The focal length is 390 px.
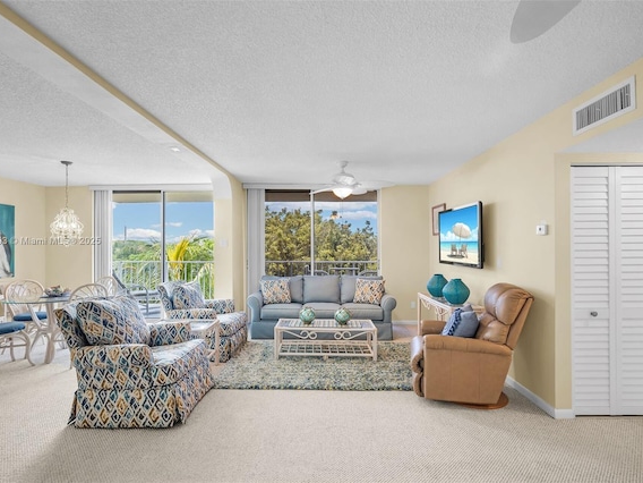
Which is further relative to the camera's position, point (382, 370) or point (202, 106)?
point (382, 370)

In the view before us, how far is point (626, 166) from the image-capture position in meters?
3.26

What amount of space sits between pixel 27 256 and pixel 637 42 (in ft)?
26.9

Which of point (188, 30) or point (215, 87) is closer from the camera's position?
point (188, 30)

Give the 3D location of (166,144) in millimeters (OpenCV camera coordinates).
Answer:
(-1591, -997, 4049)

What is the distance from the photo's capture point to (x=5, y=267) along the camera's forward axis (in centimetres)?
612

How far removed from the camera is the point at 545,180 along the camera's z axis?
11.0ft

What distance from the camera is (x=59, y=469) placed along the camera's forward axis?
2.46 meters

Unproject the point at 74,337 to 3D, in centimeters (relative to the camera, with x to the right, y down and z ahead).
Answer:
(-195, 75, 309)

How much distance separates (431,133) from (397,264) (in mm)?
3610

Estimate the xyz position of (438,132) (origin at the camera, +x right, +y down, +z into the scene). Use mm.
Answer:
(1137, -1061, 3842)

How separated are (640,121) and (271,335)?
4.80 m

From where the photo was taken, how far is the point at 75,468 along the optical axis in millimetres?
2475

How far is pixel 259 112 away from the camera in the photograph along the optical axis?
3.28 m

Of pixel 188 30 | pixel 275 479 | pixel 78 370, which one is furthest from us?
pixel 78 370

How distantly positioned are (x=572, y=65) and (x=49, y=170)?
633cm

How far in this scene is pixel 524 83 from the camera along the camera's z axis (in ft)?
8.86

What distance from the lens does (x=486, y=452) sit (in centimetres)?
267

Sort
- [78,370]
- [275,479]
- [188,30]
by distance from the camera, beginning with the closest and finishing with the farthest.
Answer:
[188,30] → [275,479] → [78,370]

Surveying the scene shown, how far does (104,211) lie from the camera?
23.5 ft

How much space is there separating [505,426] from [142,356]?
9.35 ft

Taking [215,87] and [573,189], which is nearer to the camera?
[215,87]

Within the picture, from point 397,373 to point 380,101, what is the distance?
2.81 m
